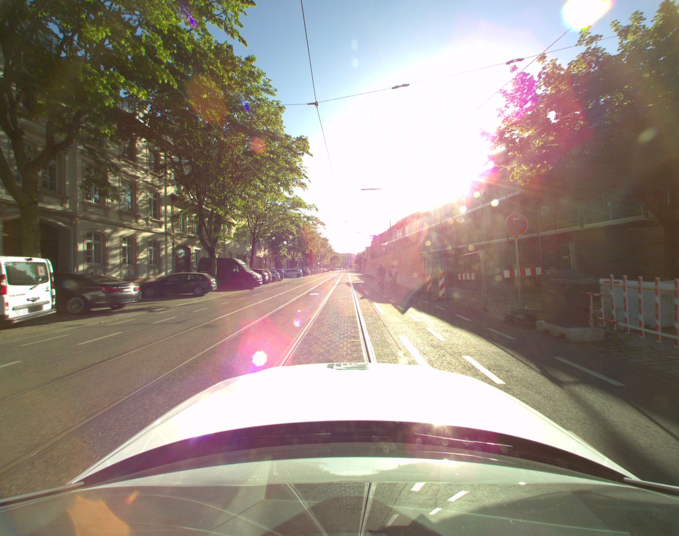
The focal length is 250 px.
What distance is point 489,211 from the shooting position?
818 inches

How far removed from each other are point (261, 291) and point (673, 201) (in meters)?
19.4

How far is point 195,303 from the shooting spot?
12.4 metres

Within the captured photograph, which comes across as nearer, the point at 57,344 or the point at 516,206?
the point at 57,344

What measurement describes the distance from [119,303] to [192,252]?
627 inches

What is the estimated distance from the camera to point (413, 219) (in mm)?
38353

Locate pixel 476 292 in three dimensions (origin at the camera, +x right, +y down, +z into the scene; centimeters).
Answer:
(728, 142, 1395)

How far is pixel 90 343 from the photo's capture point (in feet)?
17.8

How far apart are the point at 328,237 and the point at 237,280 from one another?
5209 cm

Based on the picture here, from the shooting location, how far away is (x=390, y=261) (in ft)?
87.7

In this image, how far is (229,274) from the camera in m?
20.9

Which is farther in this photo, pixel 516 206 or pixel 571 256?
pixel 516 206

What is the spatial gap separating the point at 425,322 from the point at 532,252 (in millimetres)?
14245

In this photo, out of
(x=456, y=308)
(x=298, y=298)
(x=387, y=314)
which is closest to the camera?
(x=387, y=314)

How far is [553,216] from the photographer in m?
15.1

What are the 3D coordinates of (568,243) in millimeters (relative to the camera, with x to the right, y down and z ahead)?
(8104, -824, 9171)

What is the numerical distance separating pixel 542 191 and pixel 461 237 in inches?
631

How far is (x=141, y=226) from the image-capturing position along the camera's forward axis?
710 inches

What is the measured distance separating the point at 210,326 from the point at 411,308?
6655 mm

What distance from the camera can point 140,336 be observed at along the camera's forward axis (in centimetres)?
587

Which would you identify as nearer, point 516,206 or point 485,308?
point 485,308

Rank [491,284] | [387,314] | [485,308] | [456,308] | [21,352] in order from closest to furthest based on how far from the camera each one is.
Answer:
[21,352]
[387,314]
[485,308]
[456,308]
[491,284]

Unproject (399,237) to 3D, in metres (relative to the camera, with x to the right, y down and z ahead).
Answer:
(9.08, -4.68, 41.55)
